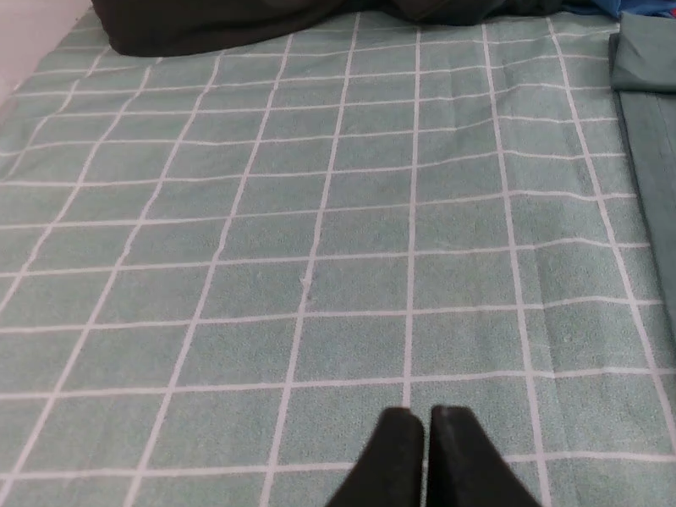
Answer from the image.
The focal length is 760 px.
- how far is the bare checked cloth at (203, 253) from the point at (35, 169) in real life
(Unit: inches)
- The distance is about 6in.
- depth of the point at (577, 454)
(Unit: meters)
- That's 0.26m.
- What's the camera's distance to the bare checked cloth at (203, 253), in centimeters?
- 38cm or so.
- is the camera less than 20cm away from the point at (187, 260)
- nope
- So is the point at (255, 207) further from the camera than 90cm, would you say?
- nope
